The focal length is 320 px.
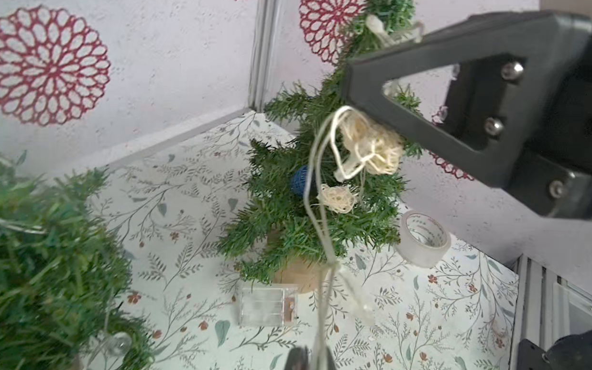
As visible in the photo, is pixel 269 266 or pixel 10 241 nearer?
pixel 10 241

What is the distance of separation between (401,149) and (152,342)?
0.40 m

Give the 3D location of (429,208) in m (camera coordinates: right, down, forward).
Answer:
(0.316, 0.053, 0.741)

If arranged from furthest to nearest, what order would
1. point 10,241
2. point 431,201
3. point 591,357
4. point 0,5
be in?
point 431,201
point 0,5
point 591,357
point 10,241

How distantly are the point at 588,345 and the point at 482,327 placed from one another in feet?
0.57

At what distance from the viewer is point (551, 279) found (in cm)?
61.2

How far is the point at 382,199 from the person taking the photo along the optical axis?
34.0cm

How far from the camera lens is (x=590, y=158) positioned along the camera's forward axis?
103 mm

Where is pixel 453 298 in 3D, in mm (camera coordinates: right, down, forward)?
(272, 183, 537)

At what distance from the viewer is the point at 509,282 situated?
0.59 meters

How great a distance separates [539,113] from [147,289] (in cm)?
47.5

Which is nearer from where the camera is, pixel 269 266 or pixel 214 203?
pixel 269 266

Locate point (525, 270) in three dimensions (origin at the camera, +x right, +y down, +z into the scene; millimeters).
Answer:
(464, 162, 617)

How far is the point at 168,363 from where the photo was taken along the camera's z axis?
15.52 inches

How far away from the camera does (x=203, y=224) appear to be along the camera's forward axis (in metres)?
0.55

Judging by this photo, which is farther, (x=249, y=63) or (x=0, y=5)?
(x=249, y=63)

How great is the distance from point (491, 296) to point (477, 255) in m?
0.09

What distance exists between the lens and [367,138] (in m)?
0.14

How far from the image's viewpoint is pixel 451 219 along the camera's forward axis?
716 millimetres

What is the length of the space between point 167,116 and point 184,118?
0.04 meters

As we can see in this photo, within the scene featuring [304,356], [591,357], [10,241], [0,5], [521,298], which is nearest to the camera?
[304,356]

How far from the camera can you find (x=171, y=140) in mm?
701

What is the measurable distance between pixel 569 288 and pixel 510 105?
715 mm
